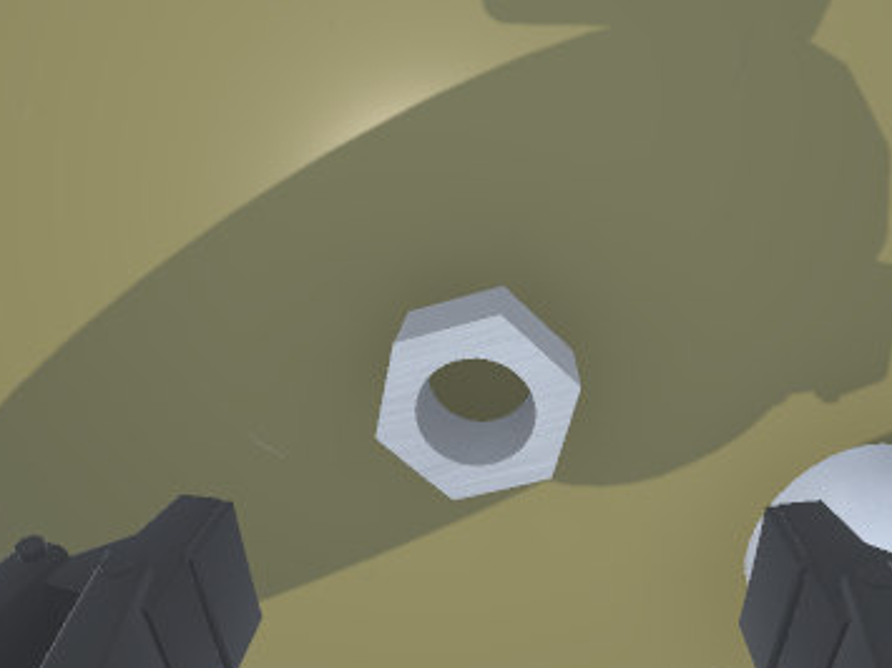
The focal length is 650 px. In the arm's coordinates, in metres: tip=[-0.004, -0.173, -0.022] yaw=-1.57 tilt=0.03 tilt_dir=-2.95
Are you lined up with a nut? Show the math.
Nut: at (456, 438)
Spot straight below the gripper: (504, 390)
Offset right in the image: about -0.011 m
Offset up in the image: about -0.007 m
Image right, in the arm's axes = (cos(yaw), sin(yaw)) = (cos(-1.57), sin(-1.57)) = (0.001, -1.000)
Image up, in the arm's axes = (-sin(yaw), cos(yaw)) = (1.000, 0.001)
Move = offset right * image right + offset up * image up = -0.011 * (0.001, -1.000) + (-0.007) * (1.000, 0.001) = (-0.007, 0.011) m
Target = tip + move = (-0.004, -0.173) + (-0.007, 0.011) = (-0.011, -0.162) m
Length of the move = sqrt((-0.007)^2 + 0.011^2) = 0.013 m
Lined up (within 0.02 m)? 0.013 < 0.02, so yes
